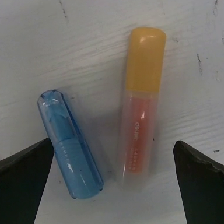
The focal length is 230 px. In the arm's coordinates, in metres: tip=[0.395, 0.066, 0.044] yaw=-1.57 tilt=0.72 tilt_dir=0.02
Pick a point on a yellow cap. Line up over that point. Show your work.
Yellow cap: at (146, 59)
Spot straight below the gripper: (114, 136)
Offset right in the image ≈ 0.021 m
Offset up in the image ≈ 0.056 m
Image right, in the arm's axes = (cos(yaw), sin(yaw)) = (cos(-1.57), sin(-1.57)) = (0.001, -1.000)
Image up, in the arm's axes = (-sin(yaw), cos(yaw)) = (1.000, 0.001)
Move = offset right × image right + offset up × image up = 0.021 × (0.001, -1.000) + 0.056 × (1.000, 0.001) = (0.056, -0.021) m
Goal = tip + move = (0.395, 0.066) + (0.056, -0.021) = (0.451, 0.045) m
Distance to move = √(0.056² + (-0.021)²) = 0.060 m
Lined up to begin with (within 0.02 m)? 0.060 ≥ 0.02, so no
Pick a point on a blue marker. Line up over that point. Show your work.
Blue marker: at (70, 153)
Spot straight below the gripper: (114, 136)
Offset right in the image ≈ -0.032 m
Offset up in the image ≈ -0.010 m
Image right, in the arm's axes = (cos(yaw), sin(yaw)) = (cos(-1.57), sin(-1.57)) = (0.001, -1.000)
Image up, in the arm's axes = (-sin(yaw), cos(yaw)) = (1.000, 0.001)
Move = offset right × image right + offset up × image up = -0.032 × (0.001, -1.000) + (-0.010) × (1.000, 0.001) = (-0.010, 0.032) m
Goal = tip + move = (0.395, 0.066) + (-0.010, 0.032) = (0.385, 0.098) m
Distance to move = √((-0.010)² + 0.032²) = 0.034 m
Lined up to begin with (within 0.02 m)? 0.034 ≥ 0.02, so no
